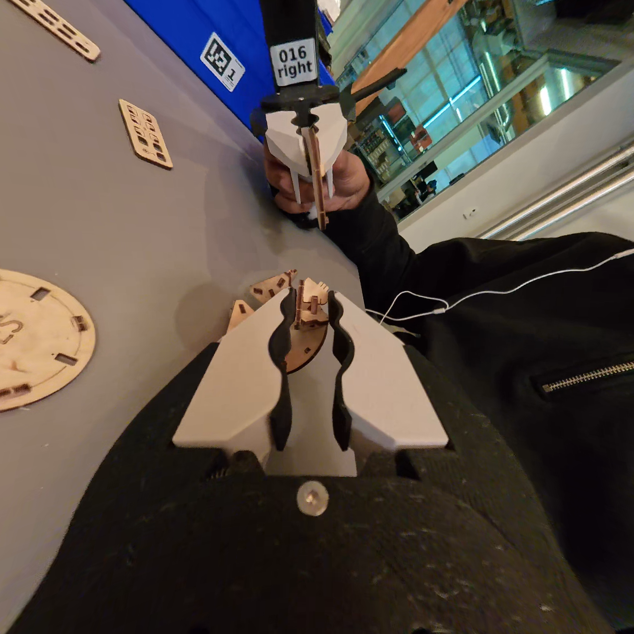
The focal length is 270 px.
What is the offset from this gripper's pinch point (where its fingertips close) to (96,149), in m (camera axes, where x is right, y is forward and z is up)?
(-0.132, 0.006, 0.085)

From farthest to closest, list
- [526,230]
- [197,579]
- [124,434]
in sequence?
[526,230]
[124,434]
[197,579]

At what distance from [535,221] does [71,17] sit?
11.278 feet

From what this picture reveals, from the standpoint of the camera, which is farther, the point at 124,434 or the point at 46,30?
the point at 46,30

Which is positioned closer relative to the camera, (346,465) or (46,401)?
(46,401)

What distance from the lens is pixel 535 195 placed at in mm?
2720

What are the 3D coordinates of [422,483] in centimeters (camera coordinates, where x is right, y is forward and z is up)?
(2.1, 5.3, -3.3)

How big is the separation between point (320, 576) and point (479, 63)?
6.246m

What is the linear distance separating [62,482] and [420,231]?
11.127 ft

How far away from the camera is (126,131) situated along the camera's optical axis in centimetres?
18.3

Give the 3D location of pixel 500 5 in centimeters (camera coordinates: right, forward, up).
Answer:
(252.7, 367.1, 429.9)

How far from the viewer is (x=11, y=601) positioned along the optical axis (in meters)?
0.071

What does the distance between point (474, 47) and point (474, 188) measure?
3.442m

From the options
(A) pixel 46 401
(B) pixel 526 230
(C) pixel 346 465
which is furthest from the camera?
(B) pixel 526 230

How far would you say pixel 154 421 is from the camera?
0.223ft

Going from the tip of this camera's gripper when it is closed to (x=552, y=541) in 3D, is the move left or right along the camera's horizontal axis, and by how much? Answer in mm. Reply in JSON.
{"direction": "right", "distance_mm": 43}

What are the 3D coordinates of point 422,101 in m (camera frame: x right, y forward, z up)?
(1.914, 4.840, 3.915)

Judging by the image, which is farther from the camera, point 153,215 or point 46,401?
point 153,215

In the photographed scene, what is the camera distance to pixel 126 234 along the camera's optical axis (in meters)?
0.147

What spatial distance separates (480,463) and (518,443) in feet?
0.744

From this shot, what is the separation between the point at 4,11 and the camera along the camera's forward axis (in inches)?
6.13

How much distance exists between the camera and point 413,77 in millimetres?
4705

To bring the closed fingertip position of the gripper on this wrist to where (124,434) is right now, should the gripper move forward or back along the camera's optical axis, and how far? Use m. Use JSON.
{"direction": "back", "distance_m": 0.087}

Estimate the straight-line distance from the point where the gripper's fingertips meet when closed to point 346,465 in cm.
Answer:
12.9

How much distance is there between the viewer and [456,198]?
2778 millimetres

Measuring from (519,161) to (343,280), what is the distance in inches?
125.60

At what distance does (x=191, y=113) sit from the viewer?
25.8 centimetres
